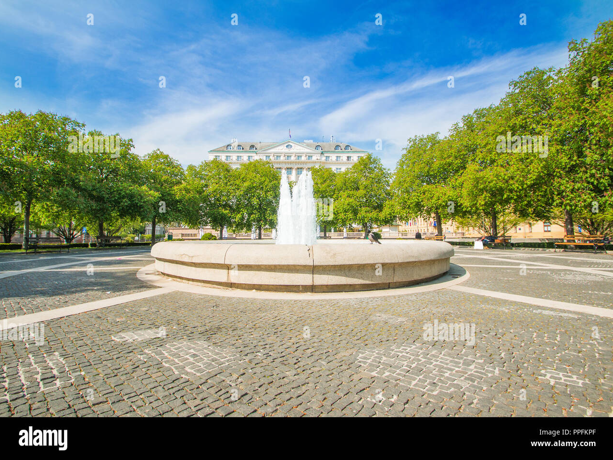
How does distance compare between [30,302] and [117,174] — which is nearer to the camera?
[30,302]

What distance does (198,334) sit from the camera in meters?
4.11

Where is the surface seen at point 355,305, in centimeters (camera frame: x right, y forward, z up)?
(103, 577, -159)

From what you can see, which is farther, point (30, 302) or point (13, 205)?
point (13, 205)

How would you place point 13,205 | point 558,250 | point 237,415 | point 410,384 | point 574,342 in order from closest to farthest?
1. point 237,415
2. point 410,384
3. point 574,342
4. point 558,250
5. point 13,205

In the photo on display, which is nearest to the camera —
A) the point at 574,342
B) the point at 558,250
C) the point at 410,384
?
the point at 410,384

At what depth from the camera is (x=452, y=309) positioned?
547 centimetres

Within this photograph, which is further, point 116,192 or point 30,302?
point 116,192

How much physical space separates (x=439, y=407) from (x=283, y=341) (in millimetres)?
2102

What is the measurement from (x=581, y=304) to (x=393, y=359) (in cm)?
537

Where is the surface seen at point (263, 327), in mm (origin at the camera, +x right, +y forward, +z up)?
(-686, 4427, -1570)

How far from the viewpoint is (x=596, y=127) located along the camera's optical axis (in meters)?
17.3

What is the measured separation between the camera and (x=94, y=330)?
4235mm

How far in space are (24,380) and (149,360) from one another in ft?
3.58

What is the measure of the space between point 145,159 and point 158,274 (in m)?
31.6

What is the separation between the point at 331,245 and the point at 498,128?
25863mm

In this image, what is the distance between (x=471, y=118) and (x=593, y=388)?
3603 centimetres

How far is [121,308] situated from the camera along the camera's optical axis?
549 centimetres

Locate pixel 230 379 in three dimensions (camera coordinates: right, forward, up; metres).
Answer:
(-0.78, 2.84, -1.54)

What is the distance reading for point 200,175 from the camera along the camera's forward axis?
39323mm

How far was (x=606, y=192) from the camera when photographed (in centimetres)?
1703

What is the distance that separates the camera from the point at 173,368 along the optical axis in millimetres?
3080

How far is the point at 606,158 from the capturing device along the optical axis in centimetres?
1630
